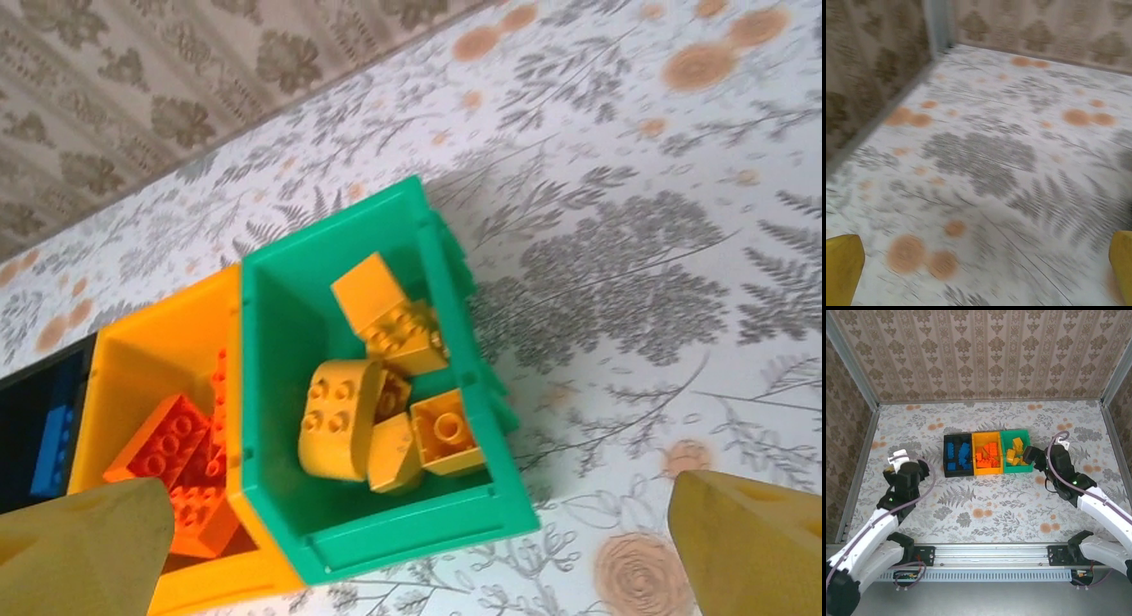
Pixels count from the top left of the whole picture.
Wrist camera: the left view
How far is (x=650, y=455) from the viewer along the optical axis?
0.776 feet

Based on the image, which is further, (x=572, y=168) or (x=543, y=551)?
(x=572, y=168)

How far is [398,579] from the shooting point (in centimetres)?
26.0

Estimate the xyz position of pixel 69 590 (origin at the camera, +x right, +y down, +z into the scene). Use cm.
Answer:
(-4.8, 3.9, 6.8)

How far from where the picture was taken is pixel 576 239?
30.4cm

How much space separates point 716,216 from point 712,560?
0.242 meters

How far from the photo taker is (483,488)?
8.63 inches

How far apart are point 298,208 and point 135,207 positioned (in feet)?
0.798

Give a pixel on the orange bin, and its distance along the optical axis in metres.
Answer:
[143,374], 0.344 metres

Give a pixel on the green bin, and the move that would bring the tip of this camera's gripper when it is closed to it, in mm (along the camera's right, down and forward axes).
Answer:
(275, 347), offset (-80, -13, 192)

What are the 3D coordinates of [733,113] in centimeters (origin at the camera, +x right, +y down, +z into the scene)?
(19.0, -11.6, 29.6)

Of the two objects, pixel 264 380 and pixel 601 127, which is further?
pixel 601 127

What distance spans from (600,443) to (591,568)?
2.26 inches

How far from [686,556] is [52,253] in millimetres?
698

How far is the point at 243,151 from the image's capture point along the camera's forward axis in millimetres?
504

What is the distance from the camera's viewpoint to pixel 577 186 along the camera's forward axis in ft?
1.049

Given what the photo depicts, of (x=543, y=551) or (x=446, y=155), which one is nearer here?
(x=543, y=551)

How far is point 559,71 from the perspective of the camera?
370mm

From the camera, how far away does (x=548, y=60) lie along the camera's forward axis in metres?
0.379
